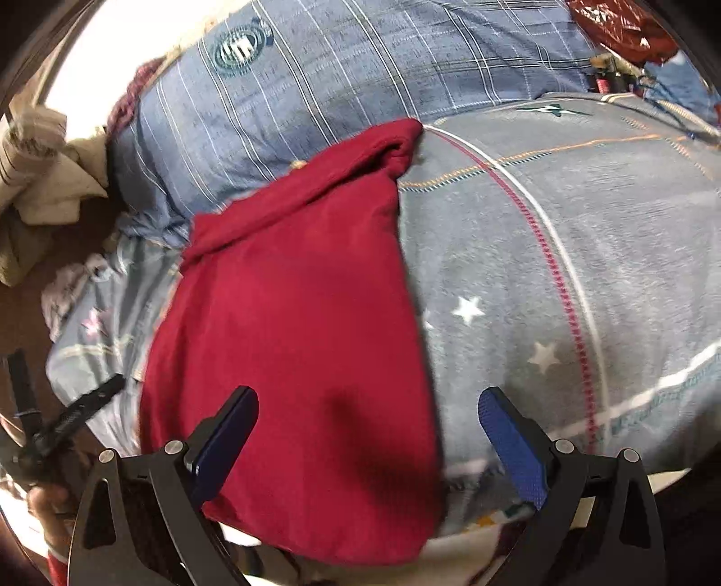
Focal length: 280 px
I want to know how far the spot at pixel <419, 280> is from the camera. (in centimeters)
16.1cm.
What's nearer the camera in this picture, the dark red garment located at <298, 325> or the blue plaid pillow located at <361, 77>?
The dark red garment.
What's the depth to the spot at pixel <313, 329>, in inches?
6.6in.
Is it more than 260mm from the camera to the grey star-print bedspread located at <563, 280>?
No.
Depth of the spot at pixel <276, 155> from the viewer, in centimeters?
44.7cm.
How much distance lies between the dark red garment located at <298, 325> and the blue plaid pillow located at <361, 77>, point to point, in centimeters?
43.5cm.
